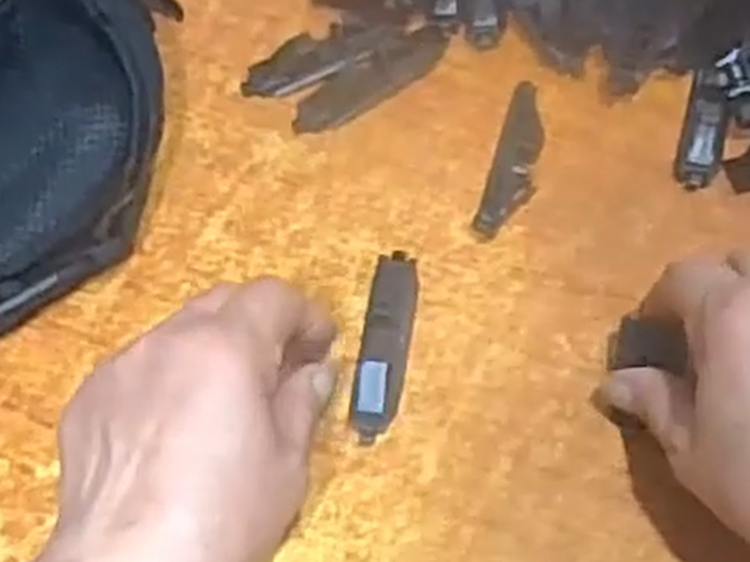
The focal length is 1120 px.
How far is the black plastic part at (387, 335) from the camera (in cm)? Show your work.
Opposite edges: (401, 251), (368, 442)
Real size: about 7.8 cm
Apparent size = sqrt((401 - 368)^2 + (442 - 251)^2) = 194 px
Distance = focal length * real size / apparent size = 1120 * 7.8 / 194 = 45.0 cm
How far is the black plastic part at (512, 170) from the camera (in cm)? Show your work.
Opposite edges: (533, 84), (484, 240)
Real size: about 7.2 cm
Apparent size = sqrt((533 - 484)^2 + (240 - 84)^2) = 164 px
Distance = focal length * real size / apparent size = 1120 * 7.2 / 164 = 49.2 cm
